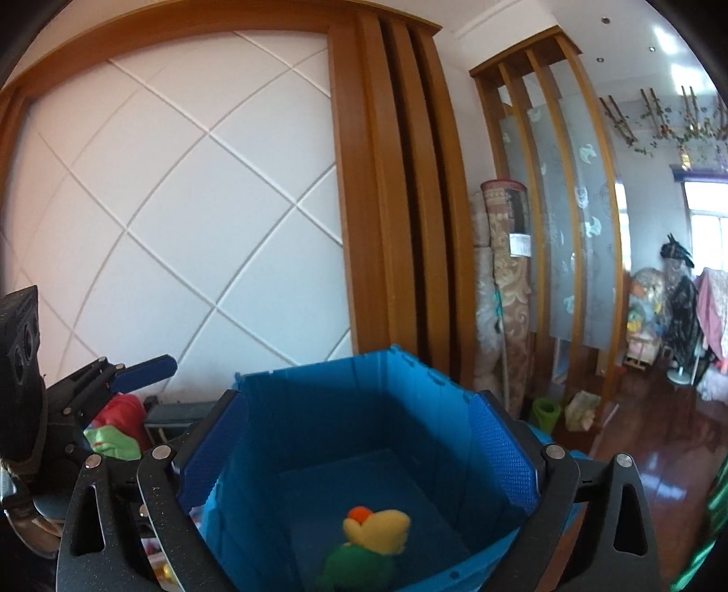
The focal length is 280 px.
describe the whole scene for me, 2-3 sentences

A blue plastic bin with a green, yellow and orange soft-looking object inside sits in front of a white wall with a diagonal grid pattern and wooden trim. Black gripper jaws with blue pads frame the view, and another similar gripper is at the left. On the right, tall rolls stand by a wooden slatted partition, with a glossy reddish-brown floor and bagged items near a bright window.

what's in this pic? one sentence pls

A gripper's view of an open blue plastic bin holding a colorful soft-looking object, in a room with wood trim and a white panelled wall.

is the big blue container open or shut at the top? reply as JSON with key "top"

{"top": "open"}

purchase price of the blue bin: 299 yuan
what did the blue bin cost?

The blue bin cost 299 yuan.

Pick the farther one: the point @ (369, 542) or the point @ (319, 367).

The point @ (319, 367)

